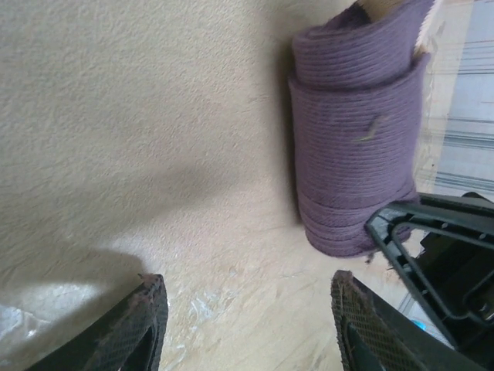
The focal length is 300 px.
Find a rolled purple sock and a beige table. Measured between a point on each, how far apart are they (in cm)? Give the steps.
Rolled purple sock: pixel (355, 148), depth ~ 11.6 cm
Beige table: pixel (138, 116), depth ~ 8.4 cm
Offset in the image plane ~ 7.3 cm
Depth offset = 11.6 - 8.4 = 3.2 cm
Straight-line distance = sqrt(offset in the image plane**2 + depth offset**2) = sqrt(7.3**2 + 3.2**2) = 8.0 cm
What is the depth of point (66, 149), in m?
0.07
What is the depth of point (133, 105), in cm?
8.2
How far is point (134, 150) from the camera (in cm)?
8.5
